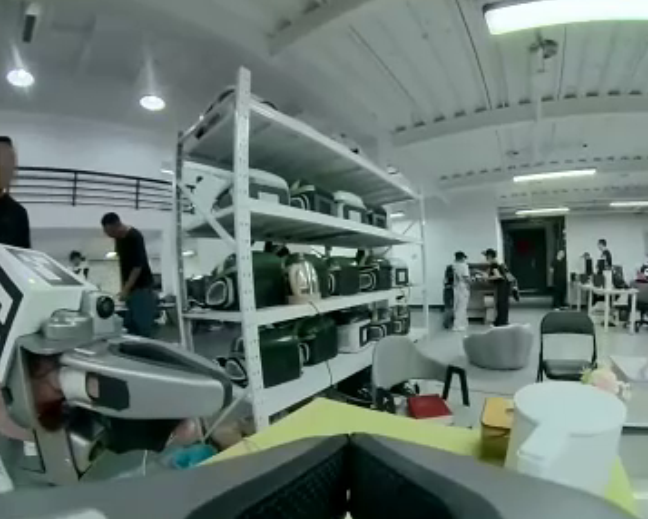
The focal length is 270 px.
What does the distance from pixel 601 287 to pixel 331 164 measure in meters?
5.127

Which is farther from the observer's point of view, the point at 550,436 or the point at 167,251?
the point at 167,251

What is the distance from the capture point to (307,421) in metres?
0.670

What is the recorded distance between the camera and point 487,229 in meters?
4.738

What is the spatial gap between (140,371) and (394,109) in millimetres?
3276

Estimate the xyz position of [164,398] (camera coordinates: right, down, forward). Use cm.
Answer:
(-10.0, 8.1, 14.4)

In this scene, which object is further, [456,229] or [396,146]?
[456,229]

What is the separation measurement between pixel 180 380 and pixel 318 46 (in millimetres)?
2479

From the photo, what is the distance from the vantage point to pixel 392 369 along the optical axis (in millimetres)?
1354

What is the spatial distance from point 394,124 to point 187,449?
361.0cm

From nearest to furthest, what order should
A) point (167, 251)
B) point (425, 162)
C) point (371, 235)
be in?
point (371, 235)
point (425, 162)
point (167, 251)

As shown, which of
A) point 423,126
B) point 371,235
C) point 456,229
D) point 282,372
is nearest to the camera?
point 282,372

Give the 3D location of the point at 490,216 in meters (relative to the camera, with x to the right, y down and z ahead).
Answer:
(3.129, -0.892, 4.687)

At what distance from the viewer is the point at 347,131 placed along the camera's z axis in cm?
293.6

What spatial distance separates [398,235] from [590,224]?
5022mm

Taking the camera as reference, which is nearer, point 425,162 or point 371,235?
point 371,235

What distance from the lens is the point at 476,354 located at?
2.701m

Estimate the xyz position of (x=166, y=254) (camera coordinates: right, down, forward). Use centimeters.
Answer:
(-414.5, -20.3, 686.1)

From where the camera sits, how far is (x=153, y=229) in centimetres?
655.1

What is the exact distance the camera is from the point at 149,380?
0.463ft

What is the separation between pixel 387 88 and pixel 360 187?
3.733 ft

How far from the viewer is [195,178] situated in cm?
732.0

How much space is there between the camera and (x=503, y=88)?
220.0cm
